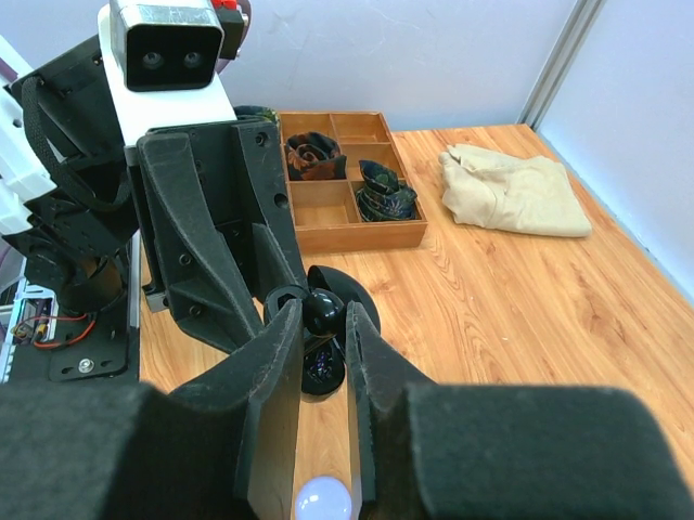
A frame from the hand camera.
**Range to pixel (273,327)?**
0.115 m

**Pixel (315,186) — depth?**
0.578 m

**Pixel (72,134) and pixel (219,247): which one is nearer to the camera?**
pixel (219,247)

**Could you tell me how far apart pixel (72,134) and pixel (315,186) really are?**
0.352 m

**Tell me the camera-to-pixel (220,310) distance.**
0.198 m

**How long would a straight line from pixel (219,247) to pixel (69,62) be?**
0.141 m

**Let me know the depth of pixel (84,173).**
0.278 m

